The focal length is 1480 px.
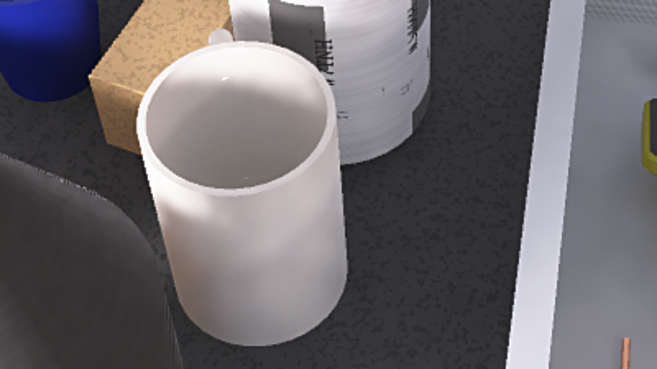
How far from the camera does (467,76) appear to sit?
0.71 m

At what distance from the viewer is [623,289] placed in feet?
2.07

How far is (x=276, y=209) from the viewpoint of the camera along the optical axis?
21.73 inches

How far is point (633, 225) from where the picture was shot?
649 mm

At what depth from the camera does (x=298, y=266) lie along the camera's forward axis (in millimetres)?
589
